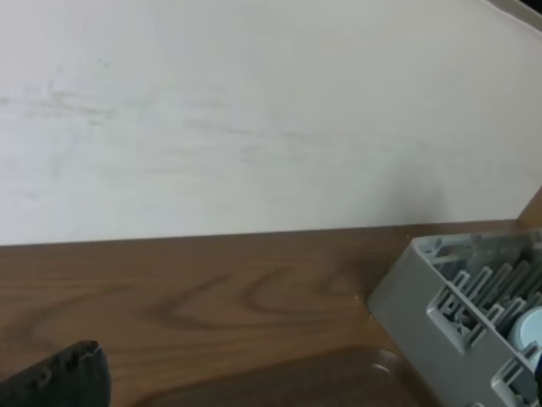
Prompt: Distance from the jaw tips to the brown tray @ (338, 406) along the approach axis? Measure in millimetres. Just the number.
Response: 232

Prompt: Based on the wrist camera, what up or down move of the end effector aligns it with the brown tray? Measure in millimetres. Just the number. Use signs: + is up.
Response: -285

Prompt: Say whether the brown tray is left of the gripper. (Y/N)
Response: N

